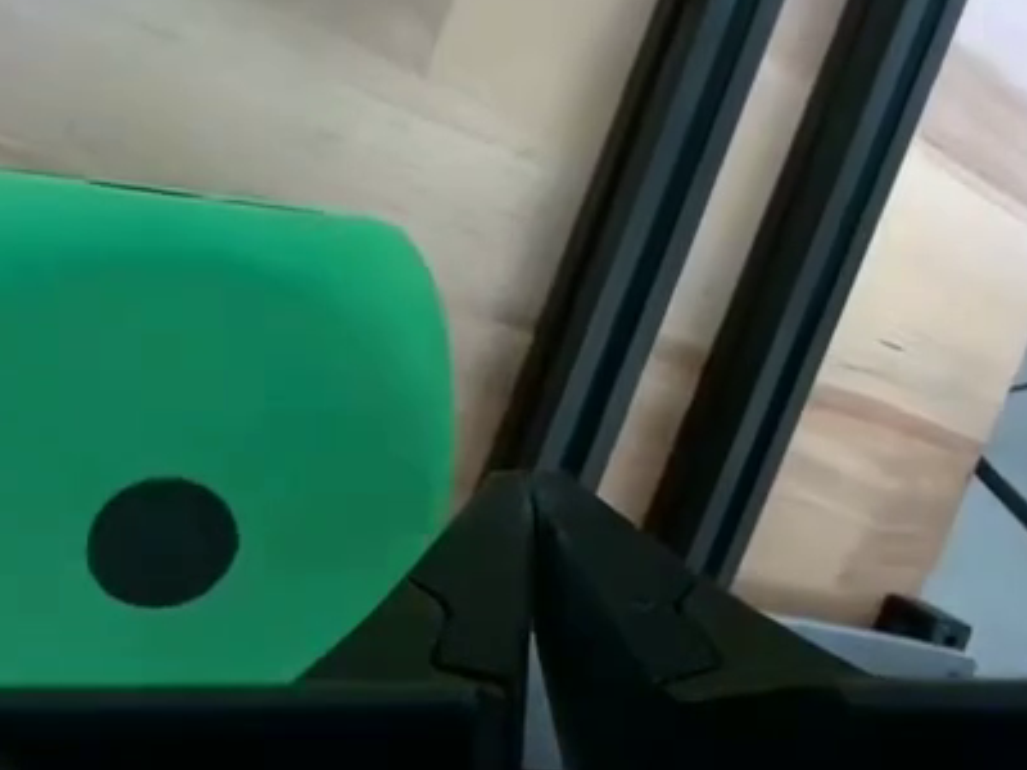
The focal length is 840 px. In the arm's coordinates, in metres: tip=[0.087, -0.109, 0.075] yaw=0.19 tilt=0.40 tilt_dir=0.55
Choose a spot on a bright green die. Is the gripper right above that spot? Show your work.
Bright green die: at (114, 435)
Going straight down, the gripper lands at: (369, 374)
Error right in the image ≈ -0.051 m
Error up in the image ≈ 0.013 m, ignoring height (the point only appears below the landing spot because of the viewpoint)
Image right, in the arm's axes = (cos(yaw), sin(yaw)) = (cos(0.19), sin(0.19)) = (0.982, 0.189)
Image up, in the arm's axes = (-sin(yaw), cos(yaw)) = (-0.189, 0.982)
Move = error right · image right + error up · image up = -0.051 · (0.982, 0.189) + 0.013 · (-0.189, 0.982) = (-0.053, 0.003) m
New position = tip + move = (0.087, -0.109) + (-0.053, 0.003) = (0.034, -0.106) m
Distance to move = √((-0.053)² + 0.003²) = 0.053 m
Lined up (within 0.02 m)? 0.053 ≥ 0.02, so no
